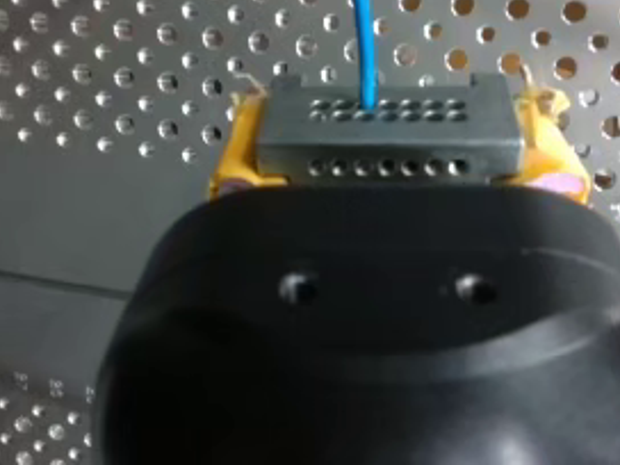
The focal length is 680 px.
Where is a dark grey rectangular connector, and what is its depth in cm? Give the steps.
Position in the image: (441, 133)
Edges: (258, 131), (520, 128)
Size in the image = √((520 - 258)² + (131 - 128)²) = 262 px
Real size ≈ 4.7 cm
Depth = focal length · real size / size in the image = 680 · 4.7 / 262 = 12.2 cm
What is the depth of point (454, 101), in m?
0.13
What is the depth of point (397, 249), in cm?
8.3
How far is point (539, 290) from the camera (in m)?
0.08
